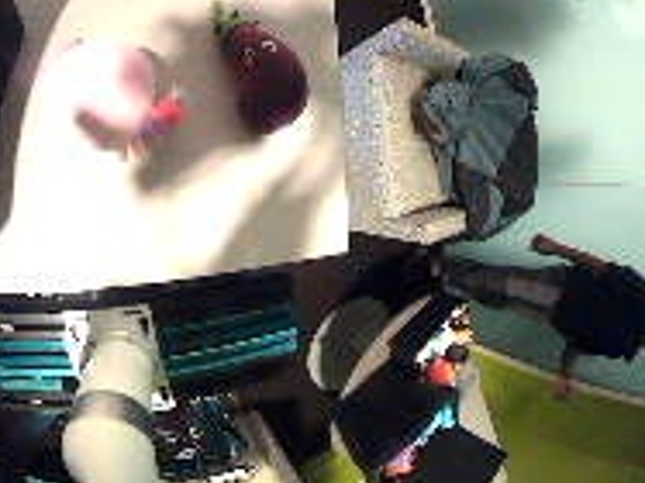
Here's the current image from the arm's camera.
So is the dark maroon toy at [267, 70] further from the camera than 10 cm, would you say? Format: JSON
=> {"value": true}
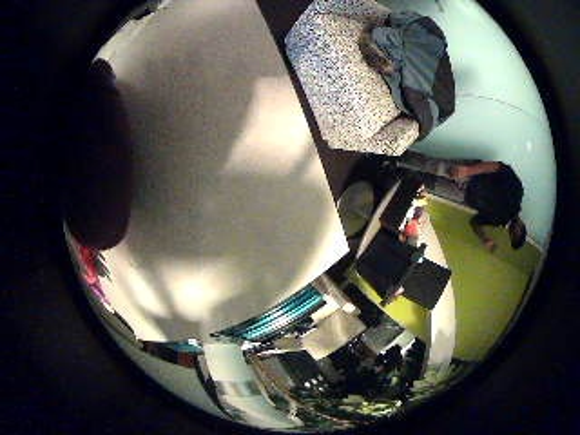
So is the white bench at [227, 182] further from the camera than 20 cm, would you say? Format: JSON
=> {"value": false}
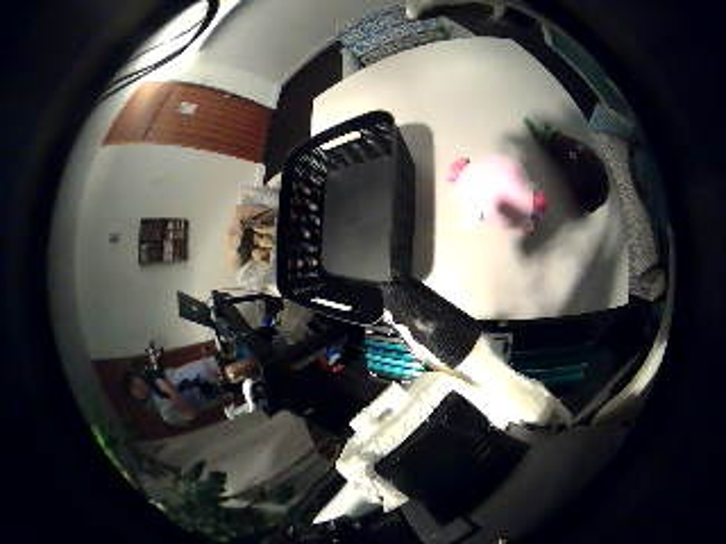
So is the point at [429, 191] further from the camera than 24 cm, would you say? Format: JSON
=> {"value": true}
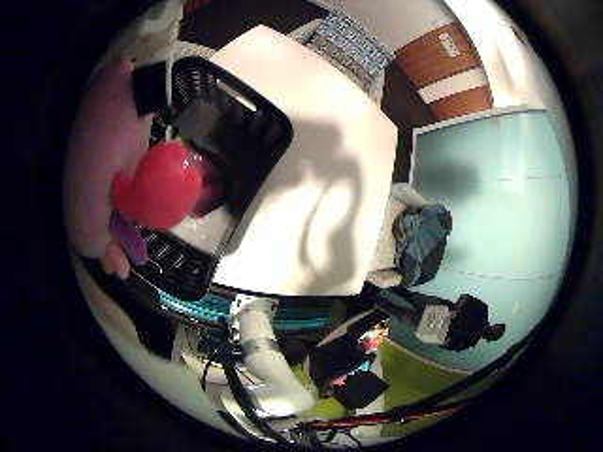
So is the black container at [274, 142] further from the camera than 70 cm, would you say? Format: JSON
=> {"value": false}
